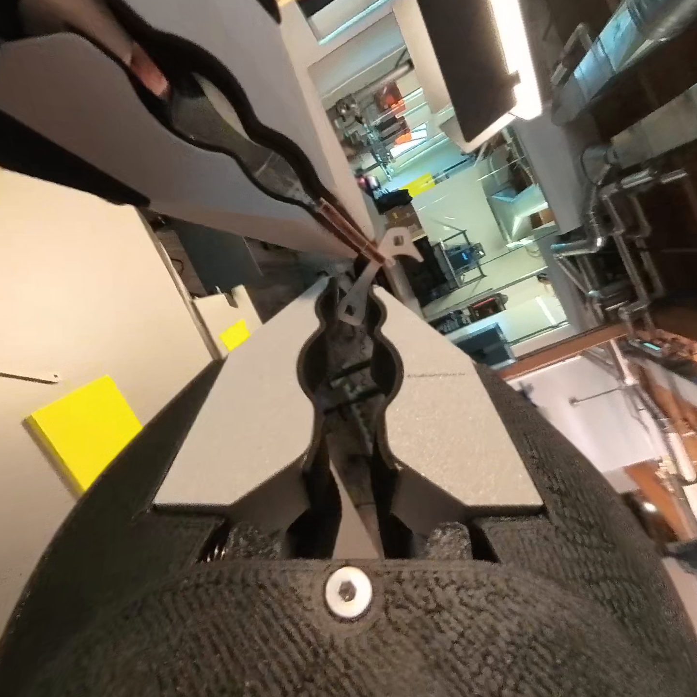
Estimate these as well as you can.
pixel [677, 348] or the rod at pixel [350, 236] nearer to camera

the rod at pixel [350, 236]

Need the farther of pixel [287, 466] and pixel [94, 217] from the camera.

pixel [94, 217]

Tell me which of pixel [289, 274] and pixel [55, 426] is more distant from the lens.

pixel [289, 274]

What distance is pixel [238, 385] from the camera at?

~90 mm

